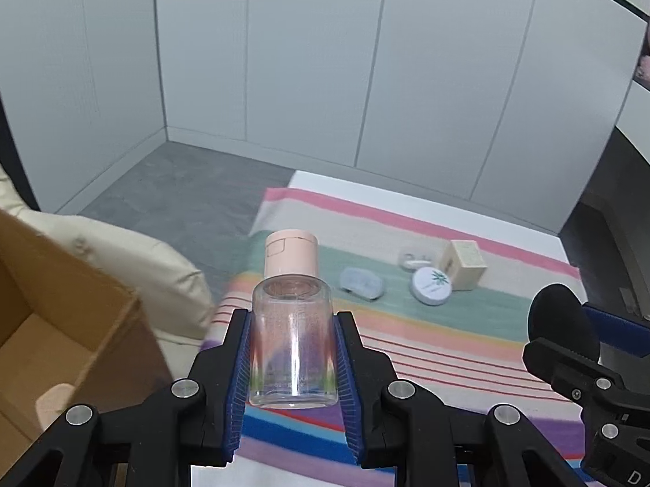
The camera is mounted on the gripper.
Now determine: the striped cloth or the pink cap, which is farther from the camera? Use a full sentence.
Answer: Comparing the pink cap and the striped cloth, the more distant object is the striped cloth.
